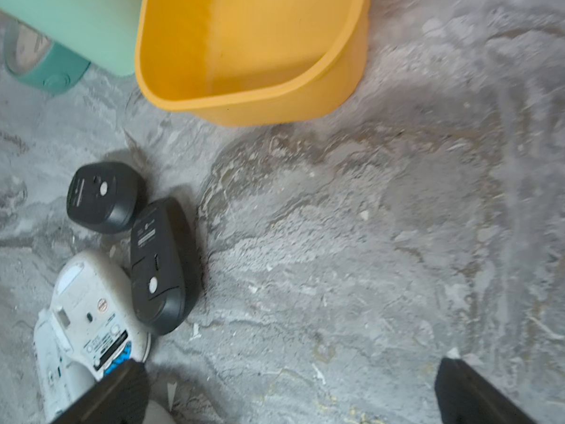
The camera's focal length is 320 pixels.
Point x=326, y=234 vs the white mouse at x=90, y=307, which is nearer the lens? Point x=326, y=234, it seems.
